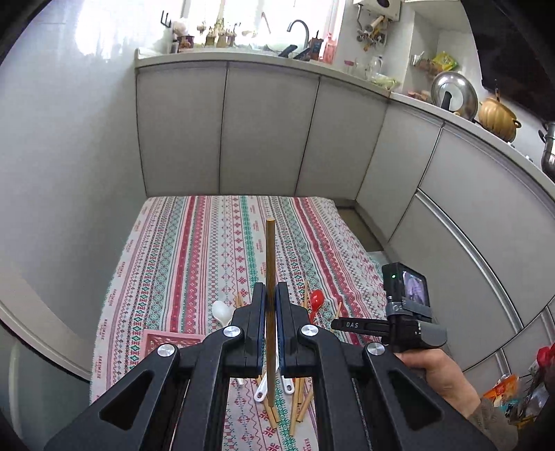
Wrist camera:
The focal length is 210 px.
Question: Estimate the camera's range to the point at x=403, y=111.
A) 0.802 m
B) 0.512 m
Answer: A

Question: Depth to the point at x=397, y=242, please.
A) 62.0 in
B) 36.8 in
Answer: B

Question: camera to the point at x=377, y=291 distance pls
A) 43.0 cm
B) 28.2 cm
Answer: A

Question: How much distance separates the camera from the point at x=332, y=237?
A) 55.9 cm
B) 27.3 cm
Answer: A

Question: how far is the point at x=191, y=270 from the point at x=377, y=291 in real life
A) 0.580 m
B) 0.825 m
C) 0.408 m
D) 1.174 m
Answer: C

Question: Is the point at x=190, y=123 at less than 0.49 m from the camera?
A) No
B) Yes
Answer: A

